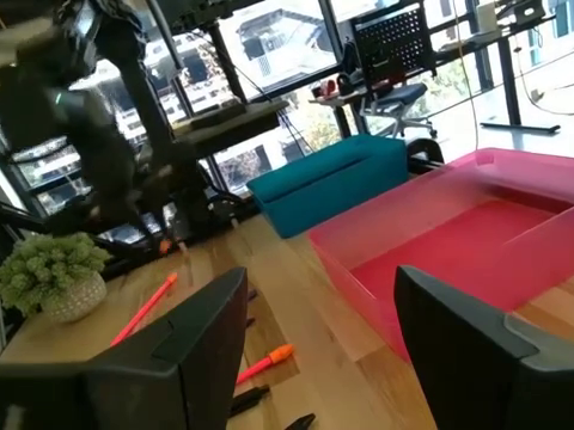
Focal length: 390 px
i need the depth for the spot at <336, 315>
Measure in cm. 39.5 cm
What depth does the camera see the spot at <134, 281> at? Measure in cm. 67.2 cm
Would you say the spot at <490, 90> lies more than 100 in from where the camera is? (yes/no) yes
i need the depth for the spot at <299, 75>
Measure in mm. 3375 mm
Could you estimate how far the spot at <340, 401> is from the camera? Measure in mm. 299 mm
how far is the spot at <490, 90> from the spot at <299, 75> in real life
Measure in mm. 1745 mm
